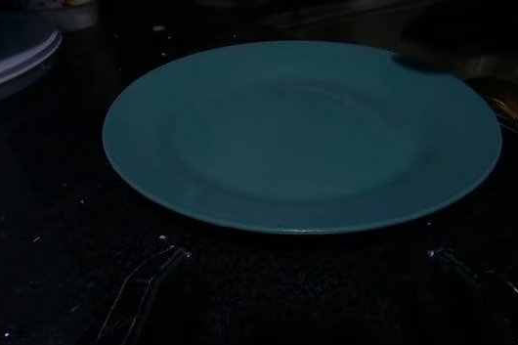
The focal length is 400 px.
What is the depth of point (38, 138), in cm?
24.9
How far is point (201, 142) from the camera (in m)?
0.23
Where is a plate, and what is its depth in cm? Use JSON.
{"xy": [272, 136], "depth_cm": 23.8}
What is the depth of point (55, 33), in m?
0.35
